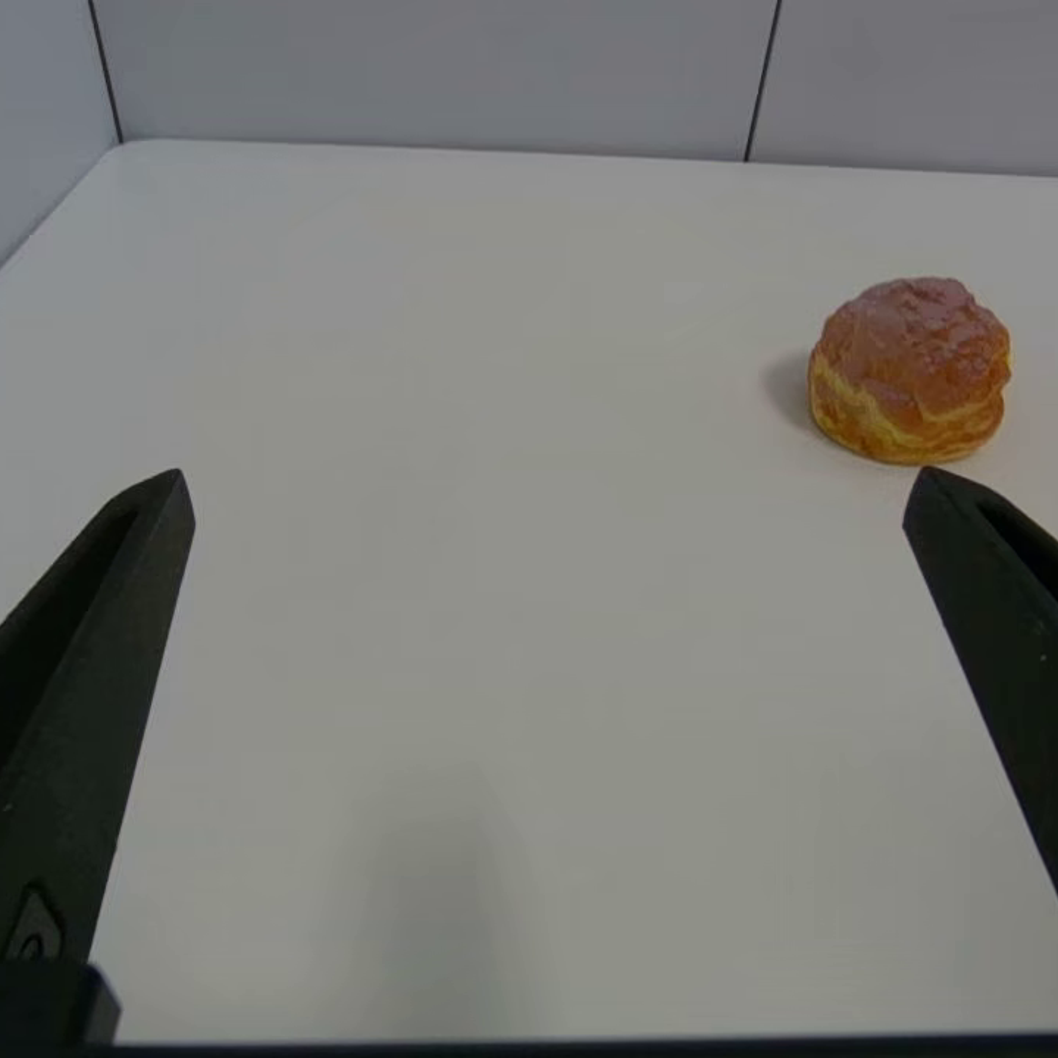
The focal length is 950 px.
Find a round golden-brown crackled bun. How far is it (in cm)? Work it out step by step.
Position in the image: (910, 362)
Edge pixels: (908, 279), (908, 463)
Size in the image = 463 - 279 = 184 px
Physical size: about 6.9 cm
Distance from the camera = focal length * physical size / size in the image = 950 * 6.9 / 184 = 35.6 cm
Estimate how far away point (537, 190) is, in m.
0.558
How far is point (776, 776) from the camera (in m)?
0.264
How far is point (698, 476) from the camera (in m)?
0.362
